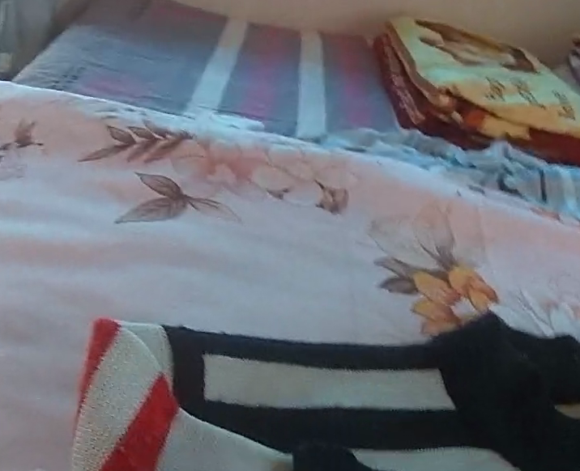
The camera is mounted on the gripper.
I'm trying to figure out if pixel x=275, y=293 or pixel x=254, y=163 is closer to the camera. Which?
A. pixel x=275, y=293
B. pixel x=254, y=163
A. pixel x=275, y=293
Find the real distance, not the image one, between pixel x=38, y=72 and pixel x=181, y=124.
A. 189 centimetres
B. 398 centimetres
C. 90 centimetres
C. 90 centimetres
Roughly how far is pixel x=178, y=356 from pixel x=254, y=163 in the actual scene?
A. 35 centimetres
B. 138 centimetres
C. 18 centimetres
D. 69 centimetres
C. 18 centimetres
